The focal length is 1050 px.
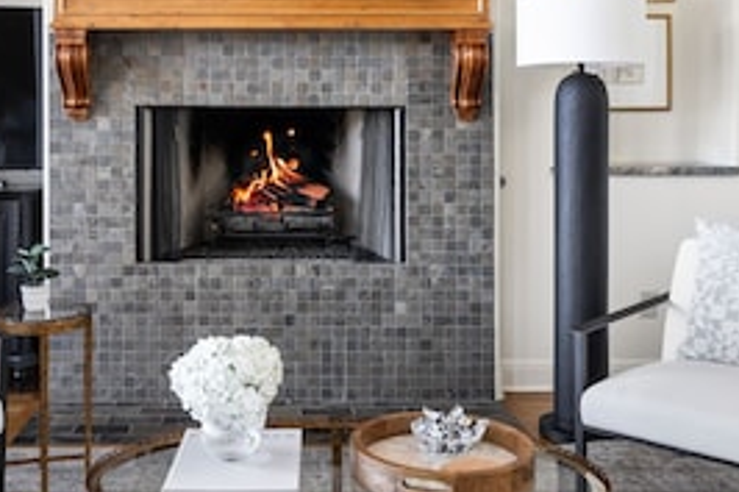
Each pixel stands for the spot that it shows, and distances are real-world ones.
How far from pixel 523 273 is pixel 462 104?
85 cm

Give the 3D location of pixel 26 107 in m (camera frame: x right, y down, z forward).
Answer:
(-1.47, -0.59, 4.34)

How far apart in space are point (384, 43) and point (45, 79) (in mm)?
1342

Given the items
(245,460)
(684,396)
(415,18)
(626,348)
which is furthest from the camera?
(626,348)

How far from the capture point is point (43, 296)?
10.5ft

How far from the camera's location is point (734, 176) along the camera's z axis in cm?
457

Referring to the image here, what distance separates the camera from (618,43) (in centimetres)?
351

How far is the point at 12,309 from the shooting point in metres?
3.22

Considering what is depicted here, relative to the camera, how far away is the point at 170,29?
12.7 feet

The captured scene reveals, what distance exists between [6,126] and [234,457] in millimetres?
2565

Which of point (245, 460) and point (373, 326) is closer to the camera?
point (245, 460)

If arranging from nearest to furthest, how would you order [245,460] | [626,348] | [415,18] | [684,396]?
[245,460] → [684,396] → [415,18] → [626,348]

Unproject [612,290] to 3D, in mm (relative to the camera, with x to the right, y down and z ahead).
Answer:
(1014, 174, 4609)

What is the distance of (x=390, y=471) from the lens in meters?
2.20

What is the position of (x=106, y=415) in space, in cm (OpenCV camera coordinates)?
(-101, 64, 405)

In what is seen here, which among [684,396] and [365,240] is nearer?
[684,396]

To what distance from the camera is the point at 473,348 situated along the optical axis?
423 centimetres

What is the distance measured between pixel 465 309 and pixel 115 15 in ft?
5.78

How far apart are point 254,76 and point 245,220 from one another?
71 centimetres

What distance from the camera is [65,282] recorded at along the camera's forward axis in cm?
406

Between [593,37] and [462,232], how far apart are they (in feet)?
3.32

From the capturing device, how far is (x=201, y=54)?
4.00 m
